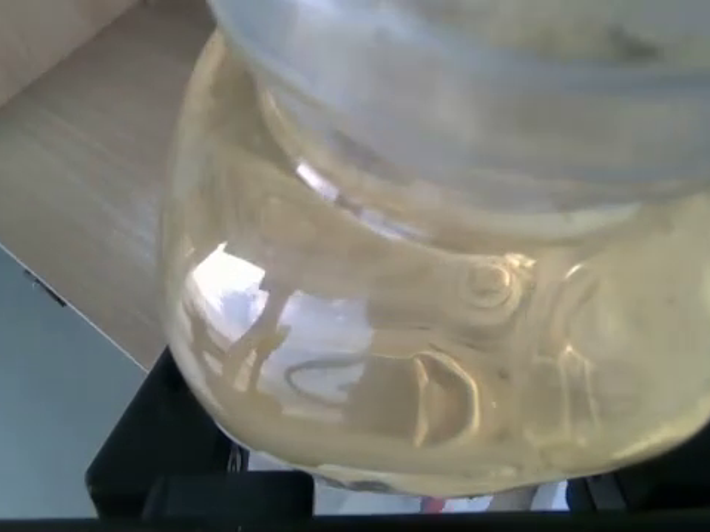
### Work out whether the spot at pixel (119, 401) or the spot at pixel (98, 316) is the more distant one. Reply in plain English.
The spot at pixel (119, 401) sits farther back.

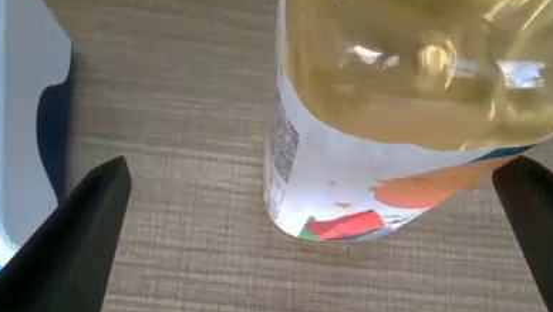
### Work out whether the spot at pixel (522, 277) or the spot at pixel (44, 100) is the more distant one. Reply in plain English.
The spot at pixel (522, 277) sits farther back.

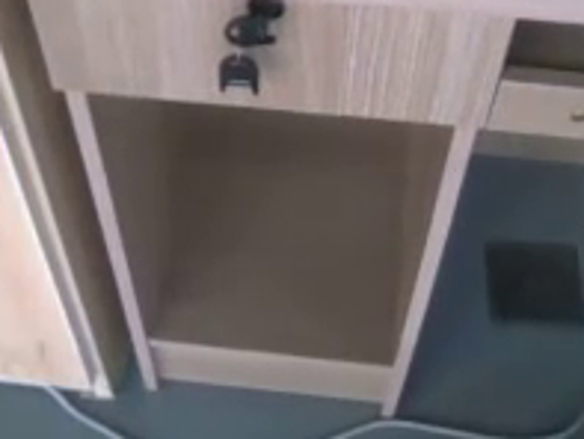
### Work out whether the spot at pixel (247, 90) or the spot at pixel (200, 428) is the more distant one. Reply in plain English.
The spot at pixel (200, 428) sits farther back.

